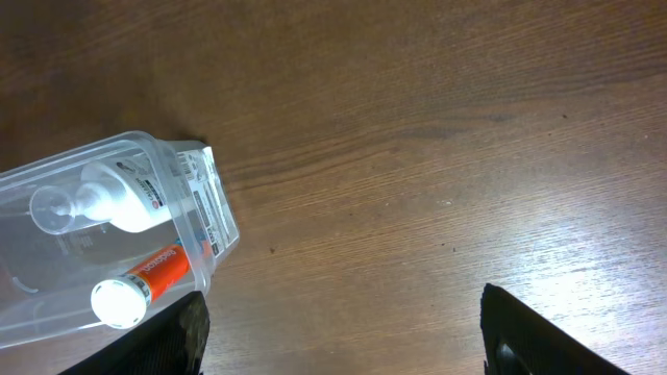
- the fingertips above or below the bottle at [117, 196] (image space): below
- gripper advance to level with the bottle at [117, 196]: 13 centimetres
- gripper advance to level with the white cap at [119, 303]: 8 centimetres
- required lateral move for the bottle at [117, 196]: left
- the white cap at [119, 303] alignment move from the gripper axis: 13 centimetres left, then 8 centimetres down
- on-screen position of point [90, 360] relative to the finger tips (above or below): below
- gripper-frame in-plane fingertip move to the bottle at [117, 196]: 15 centimetres left, then 3 centimetres down
